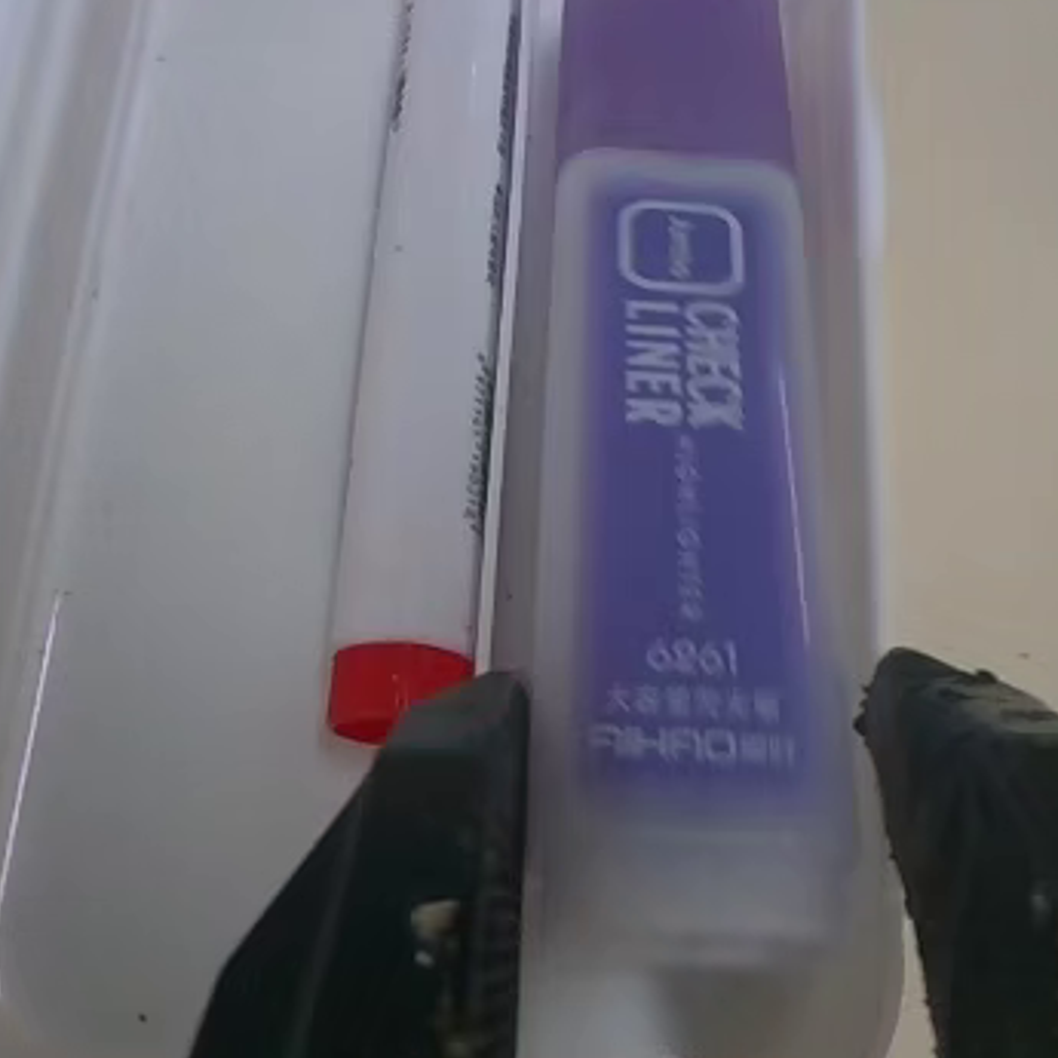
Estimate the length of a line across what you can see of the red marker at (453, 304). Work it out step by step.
Real size: about 1.4 cm
Opposite edges: (372, 298), (498, 308)
Size in pixels = sqrt((498 - 372)^2 + (308 - 298)^2) = 126 px
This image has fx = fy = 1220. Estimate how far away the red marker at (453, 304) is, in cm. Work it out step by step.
Distance = focal length * real size / size in pixels = 1220 * 1.4 / 126 = 13.6 cm
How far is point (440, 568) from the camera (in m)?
0.12
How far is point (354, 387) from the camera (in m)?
0.14
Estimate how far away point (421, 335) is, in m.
0.13
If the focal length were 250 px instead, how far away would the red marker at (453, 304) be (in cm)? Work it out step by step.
Distance = focal length * real size / size in pixels = 250 * 1.4 / 126 = 2.8 cm
